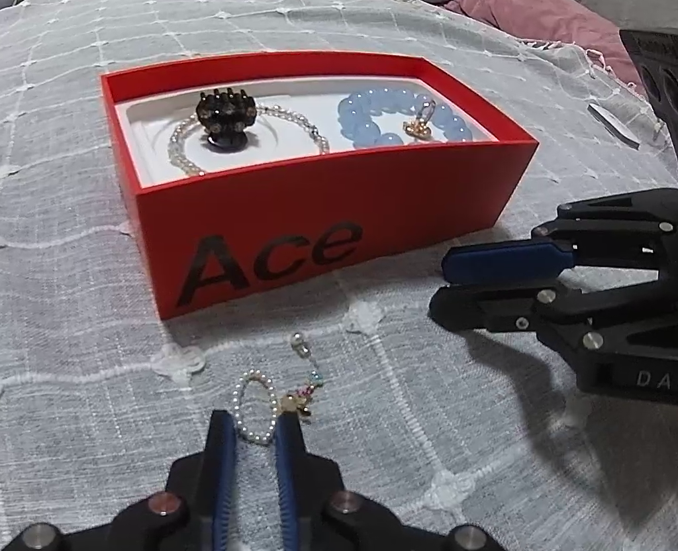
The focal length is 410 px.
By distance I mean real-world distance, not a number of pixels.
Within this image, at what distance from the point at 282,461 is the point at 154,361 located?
0.056 metres

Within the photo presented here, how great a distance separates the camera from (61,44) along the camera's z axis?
29.9cm

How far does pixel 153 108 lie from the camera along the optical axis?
150 mm

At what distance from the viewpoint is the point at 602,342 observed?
10.5cm

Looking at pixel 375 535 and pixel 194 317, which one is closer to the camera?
pixel 375 535

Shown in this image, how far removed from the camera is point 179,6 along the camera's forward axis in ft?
1.378

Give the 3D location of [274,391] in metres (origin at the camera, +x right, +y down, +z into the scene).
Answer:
(-0.020, 0.037, 0.124)

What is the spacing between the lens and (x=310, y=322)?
14.5 cm

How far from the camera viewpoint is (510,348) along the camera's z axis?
0.525 ft

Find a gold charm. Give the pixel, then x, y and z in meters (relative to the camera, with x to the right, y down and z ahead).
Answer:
(296, 405), at (-0.012, 0.040, 0.122)

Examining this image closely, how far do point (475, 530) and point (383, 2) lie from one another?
2.317 ft

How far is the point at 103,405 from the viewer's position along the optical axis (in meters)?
0.105

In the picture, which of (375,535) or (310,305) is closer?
(375,535)

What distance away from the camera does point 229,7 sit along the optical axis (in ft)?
1.404

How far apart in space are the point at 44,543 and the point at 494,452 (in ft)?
0.446

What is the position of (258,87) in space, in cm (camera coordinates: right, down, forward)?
(-3.3, -8.9, 17.5)

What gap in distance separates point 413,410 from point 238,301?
7.3cm

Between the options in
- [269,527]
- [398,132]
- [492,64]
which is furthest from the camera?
[492,64]
